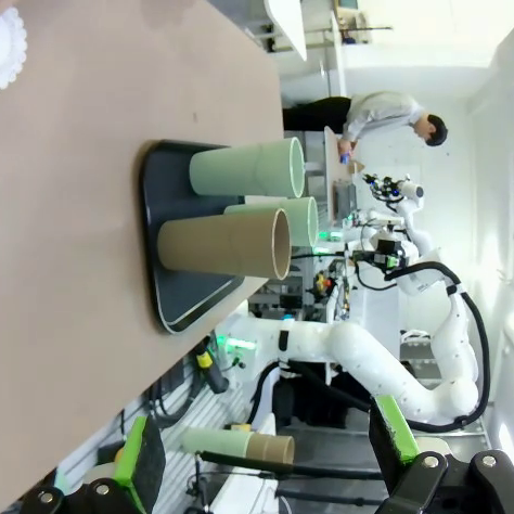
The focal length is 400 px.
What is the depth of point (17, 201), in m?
0.296
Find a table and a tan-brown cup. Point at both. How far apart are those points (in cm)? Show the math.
Table: at (28, 325), depth ≈ 30.9 cm
Tan-brown cup: at (223, 243), depth ≈ 46.2 cm
Gap across the image ≈ 18.3 cm
Depth gap = 46.2 - 30.9 = 15.3 cm
Total distance = √(gap across the image² + depth gap²) = √(18.3² + 15.3²) = 23.9 cm
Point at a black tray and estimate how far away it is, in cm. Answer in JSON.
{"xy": [181, 303], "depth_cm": 56.8}
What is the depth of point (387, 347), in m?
2.383
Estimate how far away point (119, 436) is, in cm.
63.8
